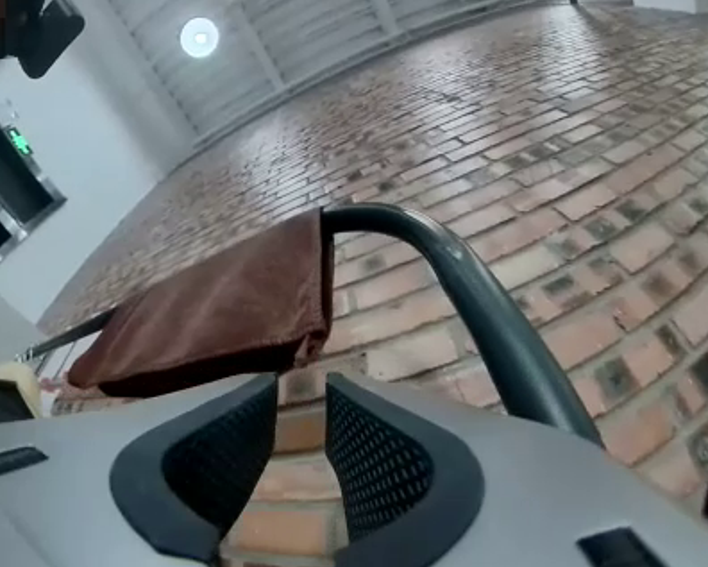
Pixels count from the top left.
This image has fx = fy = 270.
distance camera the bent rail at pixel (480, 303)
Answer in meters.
Roughly 0.126 meters
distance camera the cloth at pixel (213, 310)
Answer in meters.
Roughly 0.186 meters
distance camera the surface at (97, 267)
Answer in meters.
Roughly 1.303 meters
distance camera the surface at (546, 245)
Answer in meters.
Roughly 0.382 meters
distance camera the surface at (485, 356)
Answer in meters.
Roughly 0.116 meters
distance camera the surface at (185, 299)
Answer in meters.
Roughly 0.197 meters
